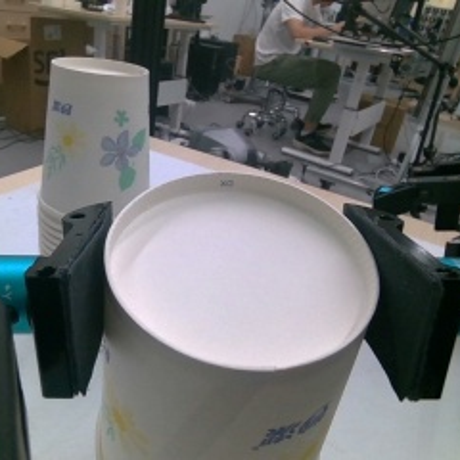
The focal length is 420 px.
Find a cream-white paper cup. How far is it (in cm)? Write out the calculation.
Pixel: (98, 135)
Opposite edges: (45, 136), (148, 136)
Apparent size = 148 - 45 = 103 px
True size: about 5.7 cm
Depth = focal length * true size / apparent size = 420 * 5.7 / 103 = 23.2 cm
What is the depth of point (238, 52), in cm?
439.5
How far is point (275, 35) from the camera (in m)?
2.836
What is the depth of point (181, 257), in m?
0.087
